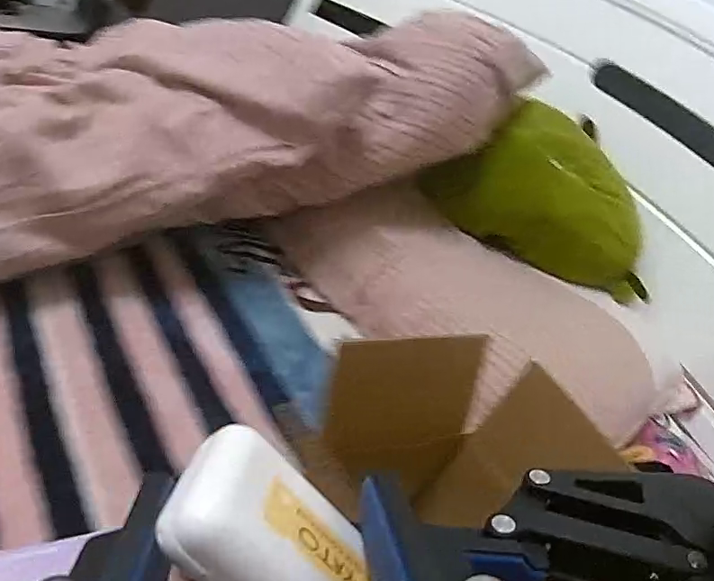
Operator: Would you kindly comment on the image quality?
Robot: The image is somewhat blurry and grainy, with fairly soft indoor lighting.
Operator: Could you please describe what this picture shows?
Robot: A gripper holds a white item with a yellow label near an open cardboard box on a bed with pink bedding, a striped cover and a green plush-looking object.
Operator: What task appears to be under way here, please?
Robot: Moving a held item at a box
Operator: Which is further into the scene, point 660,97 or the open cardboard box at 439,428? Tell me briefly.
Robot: Point 660,97 is the more distant one.
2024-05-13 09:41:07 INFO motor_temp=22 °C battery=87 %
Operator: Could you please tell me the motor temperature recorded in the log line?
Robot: The recorded motor temperature is 22 °C.
